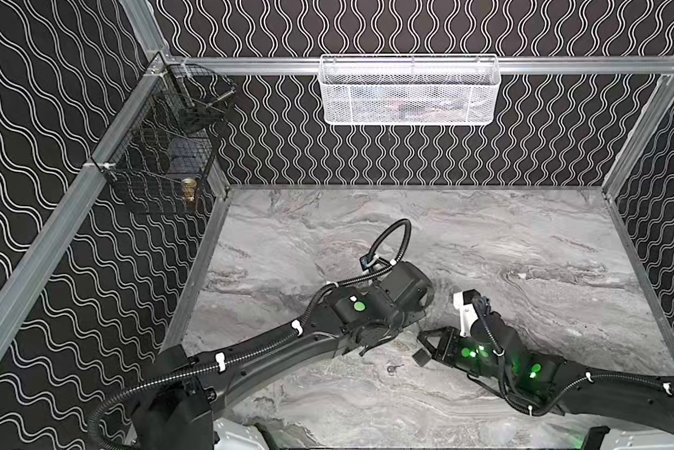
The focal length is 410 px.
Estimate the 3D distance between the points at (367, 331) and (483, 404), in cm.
42.5
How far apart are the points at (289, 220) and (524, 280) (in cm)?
65.2
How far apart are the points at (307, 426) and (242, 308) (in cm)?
32.4
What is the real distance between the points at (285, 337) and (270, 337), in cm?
2.8
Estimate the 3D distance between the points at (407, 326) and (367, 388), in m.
0.234
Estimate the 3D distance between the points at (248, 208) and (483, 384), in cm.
81.8
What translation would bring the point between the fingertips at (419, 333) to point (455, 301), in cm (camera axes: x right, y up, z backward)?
6.8, 6.9, 3.3
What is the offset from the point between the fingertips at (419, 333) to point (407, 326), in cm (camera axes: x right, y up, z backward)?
-2.6, 3.7, 9.6
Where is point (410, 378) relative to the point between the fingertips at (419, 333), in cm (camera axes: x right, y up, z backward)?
-1.5, -11.2, -6.3
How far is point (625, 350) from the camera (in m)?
0.913
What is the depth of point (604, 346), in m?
0.917
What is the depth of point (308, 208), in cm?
117.8
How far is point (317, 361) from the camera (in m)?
0.522
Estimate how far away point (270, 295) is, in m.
1.000
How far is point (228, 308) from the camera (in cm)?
97.2
